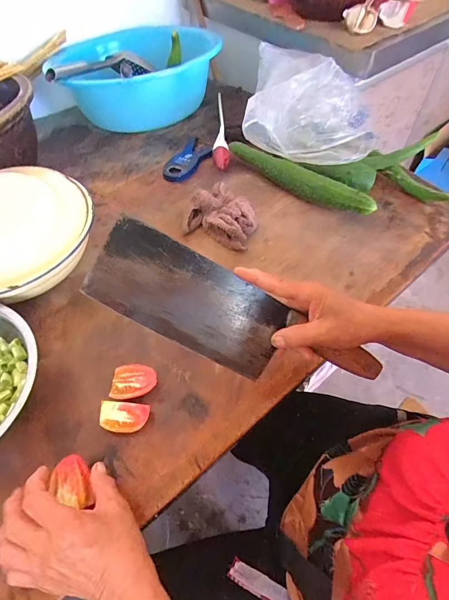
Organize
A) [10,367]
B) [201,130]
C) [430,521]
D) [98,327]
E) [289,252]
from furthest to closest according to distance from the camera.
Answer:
[201,130]
[289,252]
[98,327]
[10,367]
[430,521]

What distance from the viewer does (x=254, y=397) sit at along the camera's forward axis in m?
0.427

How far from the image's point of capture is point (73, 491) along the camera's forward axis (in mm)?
351

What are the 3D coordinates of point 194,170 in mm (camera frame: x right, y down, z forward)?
(-58, -250, 673)

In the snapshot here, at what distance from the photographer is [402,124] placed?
0.975 metres

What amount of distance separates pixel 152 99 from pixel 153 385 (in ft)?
1.941

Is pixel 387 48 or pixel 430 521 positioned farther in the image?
pixel 387 48

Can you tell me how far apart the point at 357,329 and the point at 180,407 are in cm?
22.9

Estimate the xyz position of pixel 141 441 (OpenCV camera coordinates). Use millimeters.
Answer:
(-97, 164, 405)

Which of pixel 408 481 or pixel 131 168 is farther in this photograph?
pixel 131 168

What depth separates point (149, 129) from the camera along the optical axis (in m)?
0.783

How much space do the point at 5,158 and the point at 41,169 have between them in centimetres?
8.7

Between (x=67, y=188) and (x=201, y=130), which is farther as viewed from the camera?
(x=201, y=130)

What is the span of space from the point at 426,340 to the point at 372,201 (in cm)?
26.3

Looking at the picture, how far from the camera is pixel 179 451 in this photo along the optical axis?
1.310ft

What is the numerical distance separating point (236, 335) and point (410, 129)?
102.8cm

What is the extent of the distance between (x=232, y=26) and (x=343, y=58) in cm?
40.3

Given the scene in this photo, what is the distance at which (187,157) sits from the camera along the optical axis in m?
0.676

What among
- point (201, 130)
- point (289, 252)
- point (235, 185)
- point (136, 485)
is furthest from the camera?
point (201, 130)

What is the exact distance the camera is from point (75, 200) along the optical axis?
0.512m

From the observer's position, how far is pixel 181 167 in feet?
2.165

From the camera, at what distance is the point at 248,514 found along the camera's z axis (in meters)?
0.900

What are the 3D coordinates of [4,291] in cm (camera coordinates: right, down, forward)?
(-26.4, -1.0, 41.7)
